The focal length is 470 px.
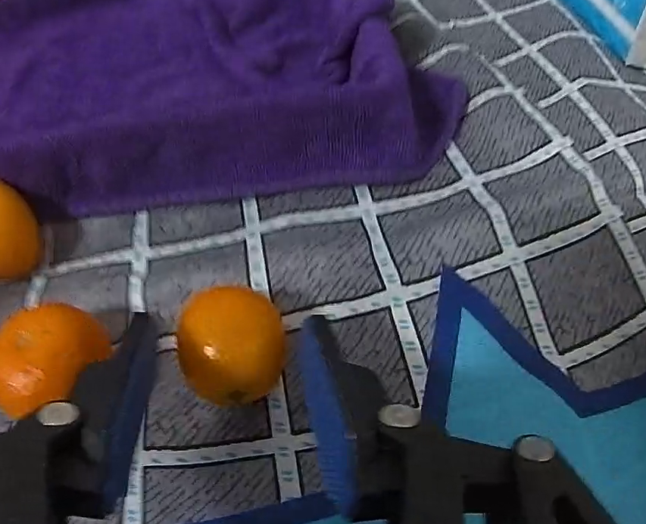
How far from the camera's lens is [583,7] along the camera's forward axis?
22.3cm

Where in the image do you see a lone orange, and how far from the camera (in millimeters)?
(232, 345), 113 millimeters

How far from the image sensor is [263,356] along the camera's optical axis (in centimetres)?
11.6

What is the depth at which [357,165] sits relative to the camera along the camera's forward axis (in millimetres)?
167

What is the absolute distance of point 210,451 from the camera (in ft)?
0.39

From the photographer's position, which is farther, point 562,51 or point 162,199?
point 562,51

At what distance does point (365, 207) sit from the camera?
168 millimetres

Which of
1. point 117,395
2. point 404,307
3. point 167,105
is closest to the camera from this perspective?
point 117,395

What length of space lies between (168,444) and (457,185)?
5.23 inches

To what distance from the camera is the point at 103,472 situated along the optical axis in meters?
0.07

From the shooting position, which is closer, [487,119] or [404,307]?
[404,307]

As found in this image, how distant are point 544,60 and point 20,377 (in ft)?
0.86

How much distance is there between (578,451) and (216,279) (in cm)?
12.8

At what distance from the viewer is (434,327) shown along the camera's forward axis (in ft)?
0.46

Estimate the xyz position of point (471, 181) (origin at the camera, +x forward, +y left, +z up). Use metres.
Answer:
(0.171, -0.057, 0.029)

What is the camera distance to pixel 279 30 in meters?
0.23

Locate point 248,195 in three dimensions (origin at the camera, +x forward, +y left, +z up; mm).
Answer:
(171, 27, 25)

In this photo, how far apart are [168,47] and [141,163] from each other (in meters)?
0.12
